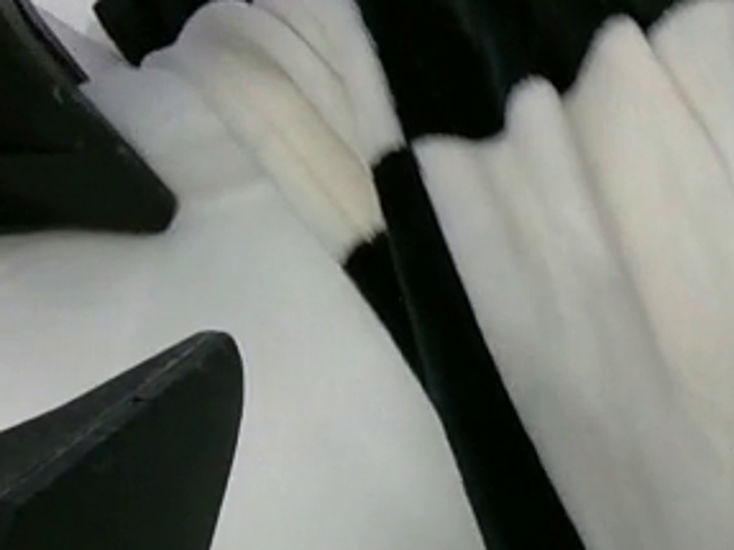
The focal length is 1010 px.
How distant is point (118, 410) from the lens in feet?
0.381

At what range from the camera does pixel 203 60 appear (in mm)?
282

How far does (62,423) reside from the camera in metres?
0.112

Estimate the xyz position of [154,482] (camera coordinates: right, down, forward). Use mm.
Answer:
(-24, 24, 123)

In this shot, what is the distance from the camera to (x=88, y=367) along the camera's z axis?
0.917ft

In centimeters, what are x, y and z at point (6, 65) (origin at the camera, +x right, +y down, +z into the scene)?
(-8.2, -4.8, 24.2)

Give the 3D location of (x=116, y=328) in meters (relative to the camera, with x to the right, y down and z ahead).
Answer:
(-0.065, 0.014, 0.279)

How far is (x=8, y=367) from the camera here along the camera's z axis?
284mm

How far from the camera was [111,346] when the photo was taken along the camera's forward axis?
27.9 centimetres

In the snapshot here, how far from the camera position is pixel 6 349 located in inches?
11.23

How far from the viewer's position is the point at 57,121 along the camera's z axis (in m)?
0.257

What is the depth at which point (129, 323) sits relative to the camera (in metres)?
0.279
